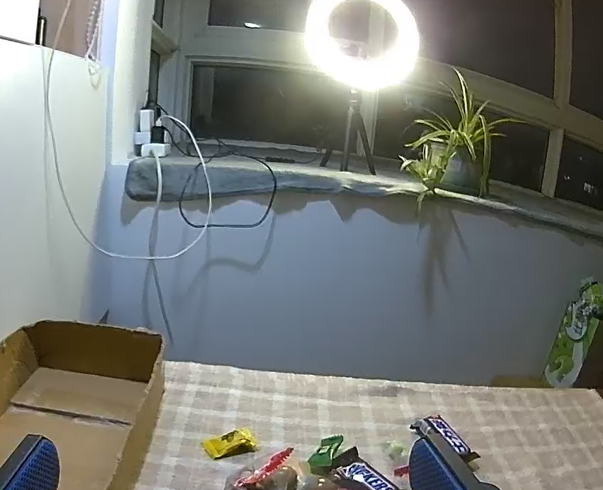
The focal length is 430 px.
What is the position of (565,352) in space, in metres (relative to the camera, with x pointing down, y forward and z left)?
(0.244, 0.949, -0.701)

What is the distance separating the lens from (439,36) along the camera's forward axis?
1546 mm

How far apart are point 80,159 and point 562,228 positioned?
106.7 cm

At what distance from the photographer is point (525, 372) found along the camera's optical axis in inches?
40.50

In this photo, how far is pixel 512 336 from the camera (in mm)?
996

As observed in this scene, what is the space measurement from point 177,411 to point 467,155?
0.776 meters

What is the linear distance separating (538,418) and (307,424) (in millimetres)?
306

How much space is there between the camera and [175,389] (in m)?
0.432

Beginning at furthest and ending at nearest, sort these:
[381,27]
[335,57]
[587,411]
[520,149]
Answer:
1. [520,149]
2. [381,27]
3. [335,57]
4. [587,411]

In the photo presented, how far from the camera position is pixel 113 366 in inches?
16.72

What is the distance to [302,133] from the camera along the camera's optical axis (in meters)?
1.625

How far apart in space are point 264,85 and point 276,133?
192 millimetres

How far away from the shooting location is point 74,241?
657 millimetres

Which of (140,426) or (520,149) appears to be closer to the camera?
(140,426)

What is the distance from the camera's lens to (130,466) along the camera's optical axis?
0.275 m

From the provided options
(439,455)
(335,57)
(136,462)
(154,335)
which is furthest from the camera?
(335,57)

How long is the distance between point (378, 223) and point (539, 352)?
23.45 inches

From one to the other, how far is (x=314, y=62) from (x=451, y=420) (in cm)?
138.3

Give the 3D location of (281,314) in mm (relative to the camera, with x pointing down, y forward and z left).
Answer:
(150, 921, 43)

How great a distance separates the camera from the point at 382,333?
3.130 feet

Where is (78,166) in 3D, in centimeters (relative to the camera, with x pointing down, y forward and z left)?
(-14.5, 65.4, 37.0)

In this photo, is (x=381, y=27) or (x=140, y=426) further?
(x=381, y=27)

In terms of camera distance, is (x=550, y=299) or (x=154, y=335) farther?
(x=550, y=299)
